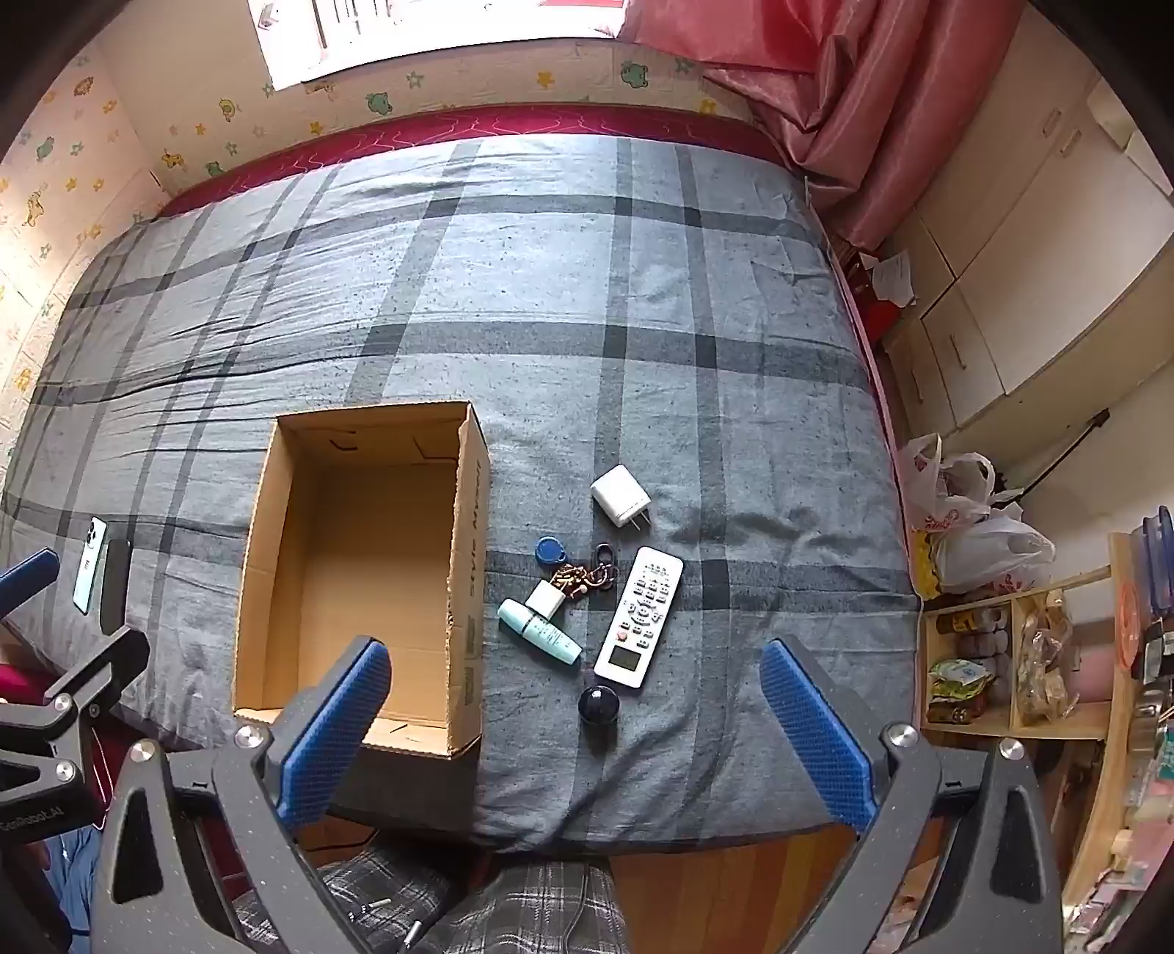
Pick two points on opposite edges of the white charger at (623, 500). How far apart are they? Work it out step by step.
Physical span ≈ 5.8 cm
Edges: (604, 474), (638, 519)
Span in the image = sqrt((638 - 604)^2 + (519 - 474)^2) = 56 px
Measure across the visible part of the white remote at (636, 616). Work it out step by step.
Physical span ≈ 4.8 cm
Edges: (617, 609), (663, 626)
Span in the image = sqrt((663 - 617)^2 + (626 - 609)^2) = 49 px
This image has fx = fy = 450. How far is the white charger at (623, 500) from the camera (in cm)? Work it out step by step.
Distance from the camera = focal length * physical span / span in the image = 450 * 5.8 / 56 = 46.6 cm
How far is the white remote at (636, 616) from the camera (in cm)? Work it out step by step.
Distance from the camera = focal length * physical span / span in the image = 450 * 4.8 / 49 = 44.1 cm
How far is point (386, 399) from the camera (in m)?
0.51
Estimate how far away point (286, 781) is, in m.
0.06
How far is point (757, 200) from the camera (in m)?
0.63
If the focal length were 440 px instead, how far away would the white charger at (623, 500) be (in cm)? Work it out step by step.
Distance from the camera = focal length * physical span / span in the image = 440 * 5.8 / 56 = 45.6 cm
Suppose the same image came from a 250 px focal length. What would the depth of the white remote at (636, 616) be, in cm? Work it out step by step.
Distance from the camera = focal length * physical span / span in the image = 250 * 4.8 / 49 = 24.5 cm
